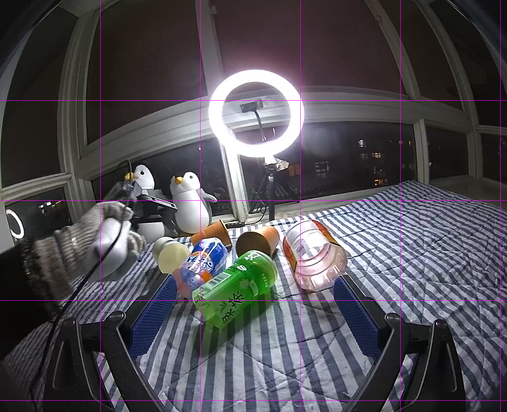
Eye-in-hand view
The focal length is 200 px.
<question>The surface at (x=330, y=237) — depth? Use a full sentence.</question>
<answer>From where the picture was taken, the surface at (x=330, y=237) is about 26.6 centimetres away.</answer>
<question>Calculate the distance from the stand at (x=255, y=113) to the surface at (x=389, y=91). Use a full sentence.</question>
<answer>The 3D distance between the stand at (x=255, y=113) and the surface at (x=389, y=91) comes to 61.0 centimetres.</answer>
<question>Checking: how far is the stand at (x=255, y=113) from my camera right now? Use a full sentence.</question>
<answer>The stand at (x=255, y=113) lies at roughly 52.1 centimetres from the camera.</answer>
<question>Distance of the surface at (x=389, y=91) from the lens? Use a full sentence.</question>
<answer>Looking through the camera, the surface at (x=389, y=91) is about 54.7 centimetres away.</answer>
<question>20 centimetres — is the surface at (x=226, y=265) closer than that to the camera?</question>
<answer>No.</answer>
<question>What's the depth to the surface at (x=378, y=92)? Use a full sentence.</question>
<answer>The photo places the surface at (x=378, y=92) at a depth of 54.9 centimetres.</answer>
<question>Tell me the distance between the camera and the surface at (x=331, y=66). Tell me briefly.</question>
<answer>The surface at (x=331, y=66) is at a depth of 54.2 centimetres.</answer>
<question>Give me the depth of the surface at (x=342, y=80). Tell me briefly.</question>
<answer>The depth of the surface at (x=342, y=80) is 56.0 centimetres.</answer>
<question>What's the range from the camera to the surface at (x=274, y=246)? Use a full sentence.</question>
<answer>Measured from the camera, the surface at (x=274, y=246) is 37.2 centimetres away.</answer>
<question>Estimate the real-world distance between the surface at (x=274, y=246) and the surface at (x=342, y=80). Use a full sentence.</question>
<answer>The direct distance between the surface at (x=274, y=246) and the surface at (x=342, y=80) works out to 68.5 centimetres.</answer>
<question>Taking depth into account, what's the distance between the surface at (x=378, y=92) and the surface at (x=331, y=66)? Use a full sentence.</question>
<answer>The straight-line distance between the surface at (x=378, y=92) and the surface at (x=331, y=66) is 22.2 centimetres.</answer>
